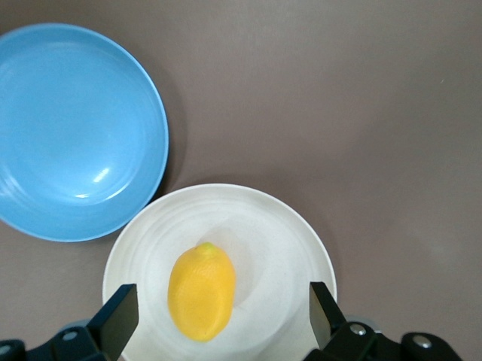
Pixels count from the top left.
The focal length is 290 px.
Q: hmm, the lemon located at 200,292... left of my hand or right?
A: Left
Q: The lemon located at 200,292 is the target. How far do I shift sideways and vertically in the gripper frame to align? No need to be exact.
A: 2 centimetres to the left, 4 centimetres down
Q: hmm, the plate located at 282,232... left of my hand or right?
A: Right
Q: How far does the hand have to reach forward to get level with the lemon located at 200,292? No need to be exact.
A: Approximately 7 centimetres
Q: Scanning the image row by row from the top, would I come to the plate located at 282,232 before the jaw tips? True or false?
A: True
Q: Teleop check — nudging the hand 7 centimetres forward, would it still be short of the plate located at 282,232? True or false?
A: True
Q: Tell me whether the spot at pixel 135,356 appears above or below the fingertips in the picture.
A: Below
